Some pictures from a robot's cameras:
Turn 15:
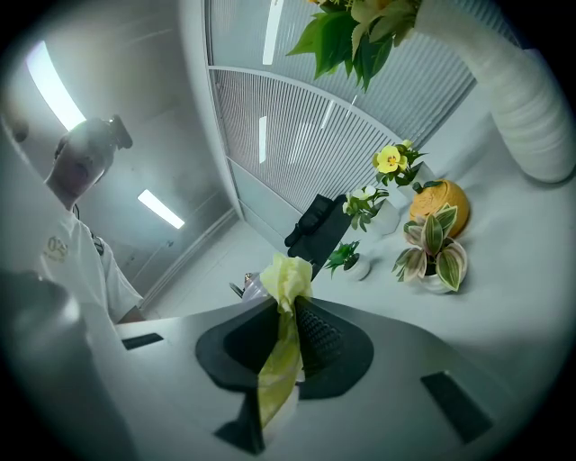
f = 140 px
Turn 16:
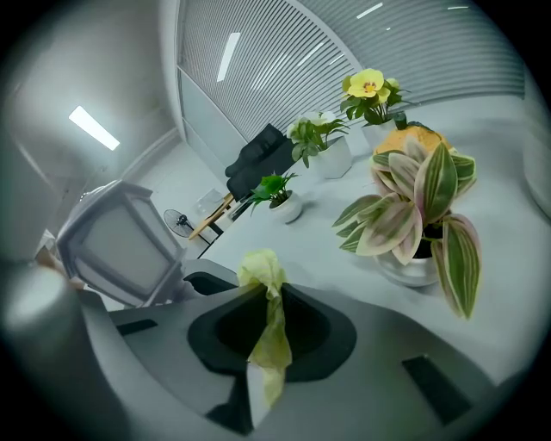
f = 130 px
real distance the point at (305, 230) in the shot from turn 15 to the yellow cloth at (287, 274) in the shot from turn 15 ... 103.1 cm
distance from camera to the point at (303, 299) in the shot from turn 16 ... 7.6 cm
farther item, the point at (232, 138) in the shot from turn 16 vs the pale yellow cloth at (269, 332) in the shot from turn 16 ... The point at (232, 138) in the shot from turn 16
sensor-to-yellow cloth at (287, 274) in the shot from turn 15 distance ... 10.4 cm
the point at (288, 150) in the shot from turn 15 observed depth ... 97.6 cm
